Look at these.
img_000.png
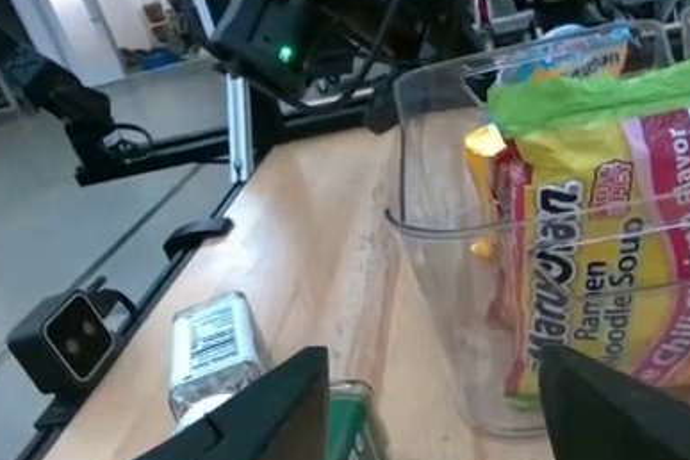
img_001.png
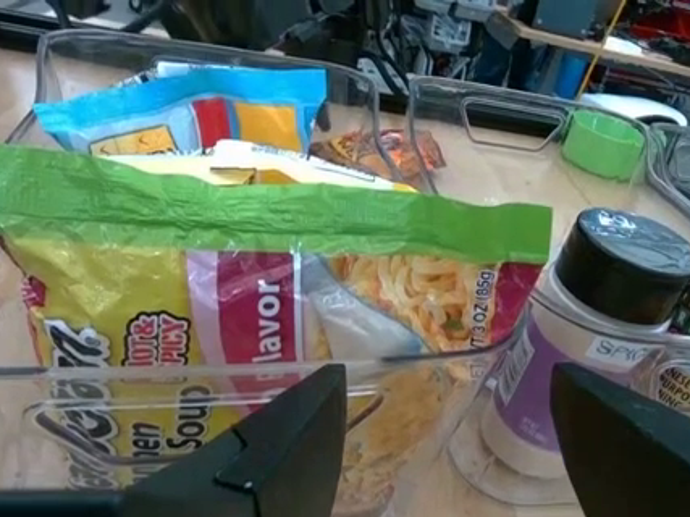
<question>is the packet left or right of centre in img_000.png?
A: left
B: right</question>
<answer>B</answer>
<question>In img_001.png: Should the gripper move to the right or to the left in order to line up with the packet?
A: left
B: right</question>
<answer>A</answer>
